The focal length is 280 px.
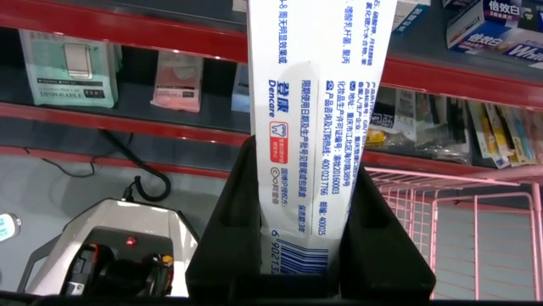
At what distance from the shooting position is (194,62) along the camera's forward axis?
710mm

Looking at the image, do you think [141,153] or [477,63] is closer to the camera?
[477,63]

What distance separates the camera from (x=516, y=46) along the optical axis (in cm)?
33.7

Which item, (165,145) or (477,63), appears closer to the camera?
(477,63)

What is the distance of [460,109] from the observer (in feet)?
2.521

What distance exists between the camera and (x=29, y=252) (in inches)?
43.21

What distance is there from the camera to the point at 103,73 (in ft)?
2.167

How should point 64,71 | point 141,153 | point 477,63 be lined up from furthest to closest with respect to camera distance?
1. point 141,153
2. point 64,71
3. point 477,63

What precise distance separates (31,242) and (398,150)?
4.487 feet

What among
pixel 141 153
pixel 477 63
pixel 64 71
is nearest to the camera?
pixel 477 63

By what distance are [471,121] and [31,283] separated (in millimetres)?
1412

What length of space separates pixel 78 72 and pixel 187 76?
0.811ft

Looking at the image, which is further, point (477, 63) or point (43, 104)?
point (43, 104)

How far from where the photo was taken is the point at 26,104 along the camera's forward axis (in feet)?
2.248

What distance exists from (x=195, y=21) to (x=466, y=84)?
35.5cm

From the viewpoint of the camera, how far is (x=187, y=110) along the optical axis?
709 mm

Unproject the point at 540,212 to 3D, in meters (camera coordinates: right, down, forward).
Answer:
(0.479, 0.102, 0.488)

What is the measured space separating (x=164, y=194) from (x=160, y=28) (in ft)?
2.946

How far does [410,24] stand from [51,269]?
3.674 ft

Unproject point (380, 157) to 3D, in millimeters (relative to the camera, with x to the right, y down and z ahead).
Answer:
(298, 11, 739)

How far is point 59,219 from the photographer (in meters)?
1.113

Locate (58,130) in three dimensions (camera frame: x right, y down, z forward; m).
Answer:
(-0.773, -0.086, 1.037)

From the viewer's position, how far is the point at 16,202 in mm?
1109
